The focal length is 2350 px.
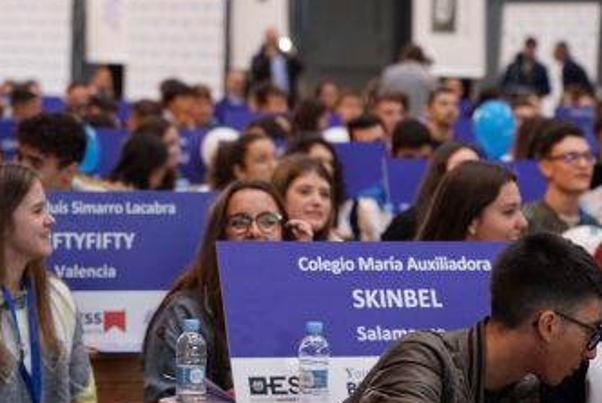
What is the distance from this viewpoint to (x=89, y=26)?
3111 centimetres

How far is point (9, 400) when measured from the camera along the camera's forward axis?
677cm

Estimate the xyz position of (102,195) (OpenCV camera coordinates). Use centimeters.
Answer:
(-79, -3, 932)

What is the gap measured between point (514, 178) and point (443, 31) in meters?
17.3

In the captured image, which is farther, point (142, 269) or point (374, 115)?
point (374, 115)

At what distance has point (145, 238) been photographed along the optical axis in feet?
30.6

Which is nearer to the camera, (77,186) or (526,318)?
(526,318)

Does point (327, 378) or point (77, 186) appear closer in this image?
point (327, 378)

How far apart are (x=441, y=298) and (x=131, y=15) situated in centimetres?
2352

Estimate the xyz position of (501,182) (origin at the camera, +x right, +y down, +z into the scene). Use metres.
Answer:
(0.70, -0.07, 8.25)

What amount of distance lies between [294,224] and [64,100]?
17689mm

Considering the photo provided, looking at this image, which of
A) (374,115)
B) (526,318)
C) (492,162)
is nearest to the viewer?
(526,318)

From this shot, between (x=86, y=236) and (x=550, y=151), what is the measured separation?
232 cm

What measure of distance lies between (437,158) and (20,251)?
11.9ft

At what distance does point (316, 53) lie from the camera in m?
34.8

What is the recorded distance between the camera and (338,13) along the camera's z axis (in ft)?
114

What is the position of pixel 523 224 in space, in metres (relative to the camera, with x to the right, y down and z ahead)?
(0.79, 0.08, 8.31)

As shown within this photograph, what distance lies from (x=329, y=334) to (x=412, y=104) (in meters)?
17.3

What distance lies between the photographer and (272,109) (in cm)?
2190

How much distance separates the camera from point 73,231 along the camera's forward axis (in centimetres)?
919

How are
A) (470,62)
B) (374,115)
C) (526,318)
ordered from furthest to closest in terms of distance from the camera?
(470,62)
(374,115)
(526,318)

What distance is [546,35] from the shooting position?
2790 cm

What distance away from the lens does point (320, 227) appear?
9383mm
